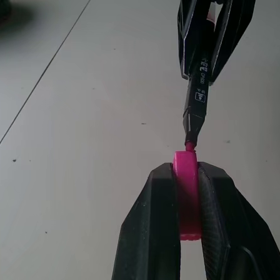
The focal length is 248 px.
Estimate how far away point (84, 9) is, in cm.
33.3
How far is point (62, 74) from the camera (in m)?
0.253
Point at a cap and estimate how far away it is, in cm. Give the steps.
Location: (186, 188)
Endpoints: (183, 151), (193, 239)
Size in the image = √((193 − 183)² + (239 − 151)²) = 89 px
Real size ≈ 3.2 cm
Depth = focal length × real size / size in the image = 248 × 3.2 / 89 = 8.9 cm
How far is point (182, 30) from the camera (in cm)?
13.0
